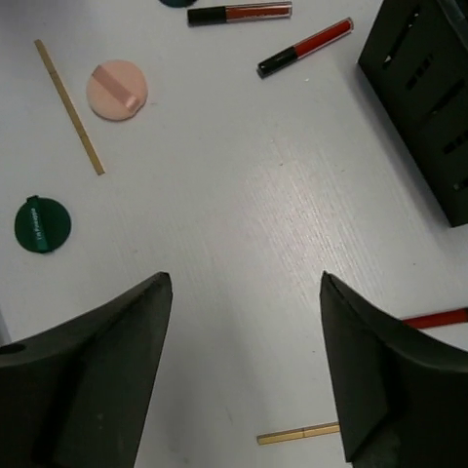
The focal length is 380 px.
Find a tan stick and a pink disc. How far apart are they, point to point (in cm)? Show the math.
Tan stick: at (43, 53), depth ≈ 37.7 cm
Pink disc: at (117, 92), depth ≈ 36.3 cm
Offset in the image plane ≈ 9.2 cm
Depth offset = 37.7 - 36.3 = 1.4 cm
Straight-line distance = √(offset in the image plane² + depth offset²) = √(9.2² + 1.4²) = 9.3 cm
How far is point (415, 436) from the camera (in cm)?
6.4
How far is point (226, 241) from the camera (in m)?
0.36
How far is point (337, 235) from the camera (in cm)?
35.7
